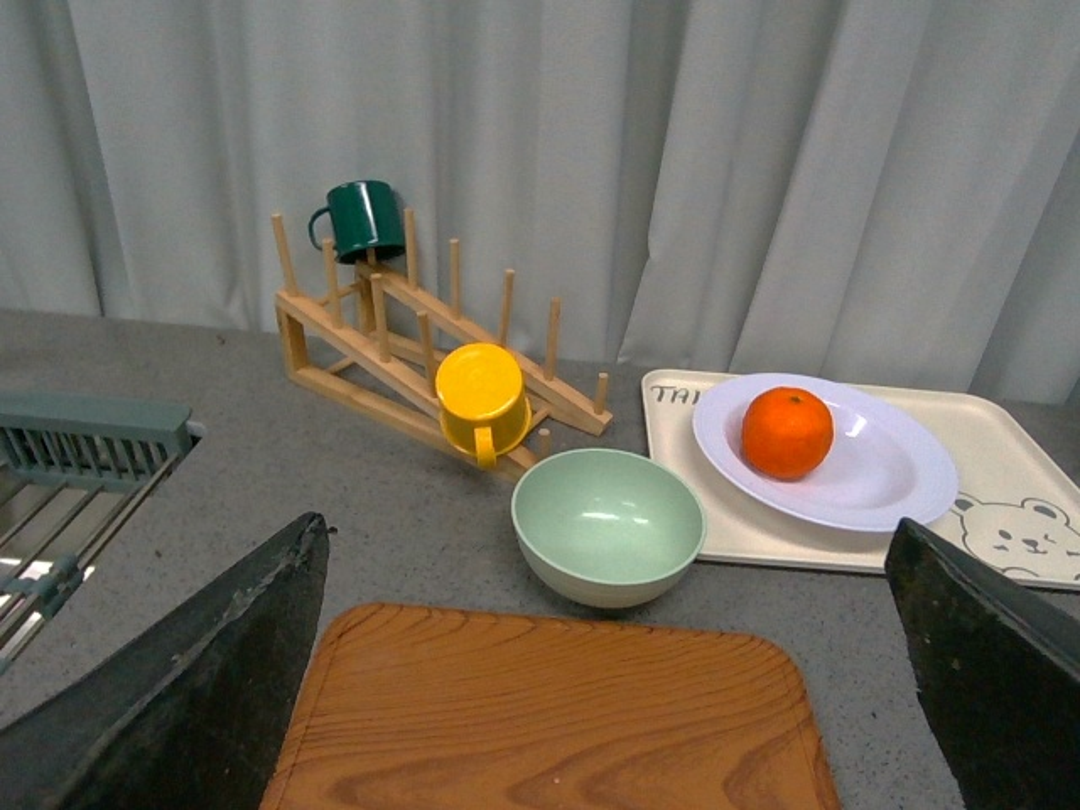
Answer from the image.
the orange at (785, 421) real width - 74 millimeters
